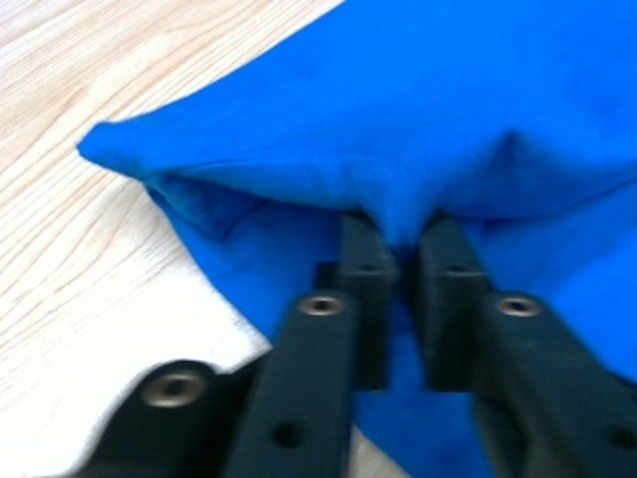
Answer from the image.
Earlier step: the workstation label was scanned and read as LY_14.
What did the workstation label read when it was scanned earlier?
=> The workstation label read LY_14.
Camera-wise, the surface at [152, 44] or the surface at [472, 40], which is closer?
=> The surface at [472, 40]
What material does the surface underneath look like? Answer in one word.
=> Wood
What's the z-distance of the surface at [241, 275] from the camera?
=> 12.4 cm
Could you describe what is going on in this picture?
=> A dark two-fingered gripper is pinching a piece of bright blue fabric. The fabric is spread over a pale surface with a wood-grain pattern, and it bunches up where the fingers hold it.
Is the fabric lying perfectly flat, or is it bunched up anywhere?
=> It is bunched up where the gripper's fingers are pinching it.
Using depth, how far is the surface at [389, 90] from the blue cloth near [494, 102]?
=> 3.9 cm
